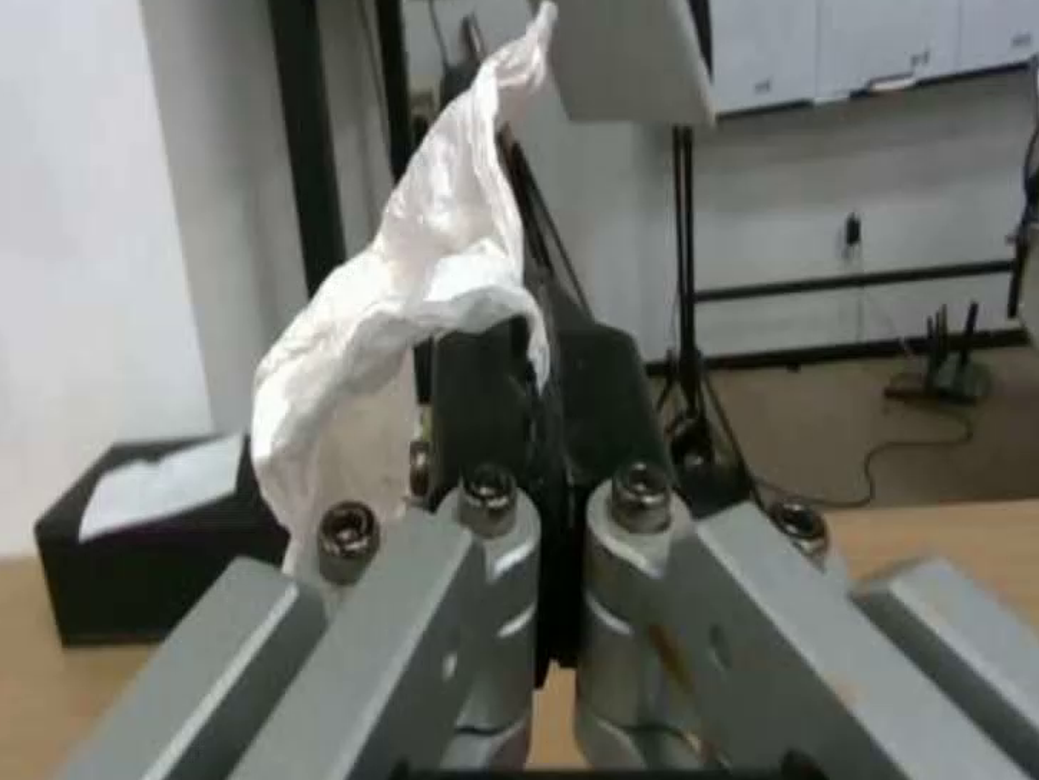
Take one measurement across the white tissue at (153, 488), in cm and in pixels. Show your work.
Physical span: about 12.9 cm
Edges: (86, 508), (238, 463)
Span in pixels = sqrt((238 - 86)^2 + (508 - 463)^2) = 159 px
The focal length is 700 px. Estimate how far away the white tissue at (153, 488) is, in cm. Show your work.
Distance from the camera = focal length * physical span / span in pixels = 700 * 12.9 / 159 = 56.8 cm
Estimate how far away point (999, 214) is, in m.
2.594
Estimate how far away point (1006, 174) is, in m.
2.558
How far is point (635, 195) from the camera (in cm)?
274.3
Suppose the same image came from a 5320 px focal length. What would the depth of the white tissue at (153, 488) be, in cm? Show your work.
Distance from the camera = focal length * physical span / span in pixels = 5320 * 12.9 / 159 = 431.6 cm
